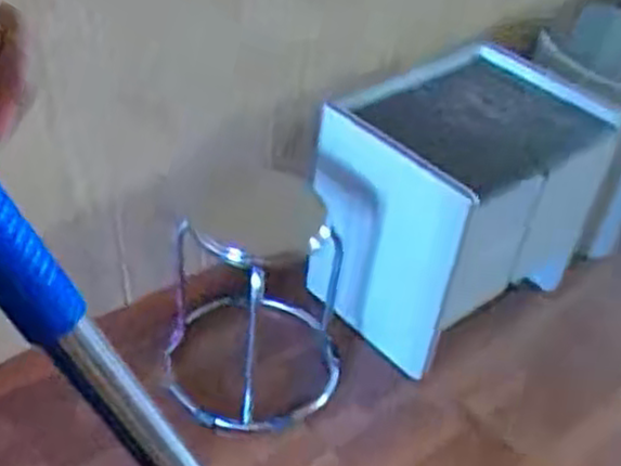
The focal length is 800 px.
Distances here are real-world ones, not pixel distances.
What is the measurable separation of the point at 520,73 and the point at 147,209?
0.815m

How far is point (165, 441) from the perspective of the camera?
0.337 m

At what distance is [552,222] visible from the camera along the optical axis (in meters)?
1.730

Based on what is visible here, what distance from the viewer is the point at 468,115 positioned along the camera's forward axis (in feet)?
6.042

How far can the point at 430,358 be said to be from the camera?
1.718 metres

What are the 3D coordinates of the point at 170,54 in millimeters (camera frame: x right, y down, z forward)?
(-233, -293, 1337)

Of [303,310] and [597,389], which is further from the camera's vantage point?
[303,310]

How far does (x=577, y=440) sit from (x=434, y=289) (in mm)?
405

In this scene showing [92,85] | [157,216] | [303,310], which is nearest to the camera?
[92,85]

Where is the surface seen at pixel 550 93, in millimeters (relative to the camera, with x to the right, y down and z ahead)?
(489, -282, 1713)

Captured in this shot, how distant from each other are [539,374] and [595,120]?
53.2 cm

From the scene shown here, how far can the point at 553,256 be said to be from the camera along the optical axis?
1.868m

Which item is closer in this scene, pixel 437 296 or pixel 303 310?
pixel 437 296

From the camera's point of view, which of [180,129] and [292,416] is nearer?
[180,129]

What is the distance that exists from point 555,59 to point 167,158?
107.6 centimetres

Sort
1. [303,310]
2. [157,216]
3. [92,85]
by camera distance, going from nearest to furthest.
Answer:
[92,85]
[157,216]
[303,310]

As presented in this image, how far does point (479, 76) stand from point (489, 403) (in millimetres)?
678

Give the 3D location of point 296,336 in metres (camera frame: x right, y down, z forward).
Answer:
(-0.032, 0.227, 1.737)

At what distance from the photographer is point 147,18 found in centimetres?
129.1

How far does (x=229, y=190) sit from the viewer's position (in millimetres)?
1490

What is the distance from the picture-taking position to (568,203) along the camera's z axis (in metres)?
1.689

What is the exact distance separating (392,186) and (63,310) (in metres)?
1.271

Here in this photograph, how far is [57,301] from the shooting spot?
0.939 ft
